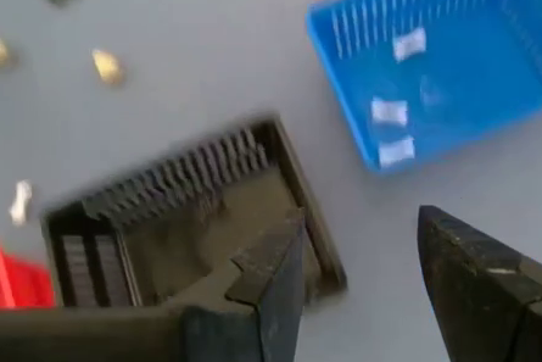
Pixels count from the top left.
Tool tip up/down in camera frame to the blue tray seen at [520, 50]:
up
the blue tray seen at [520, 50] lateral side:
right
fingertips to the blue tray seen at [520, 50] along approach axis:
19.7 cm
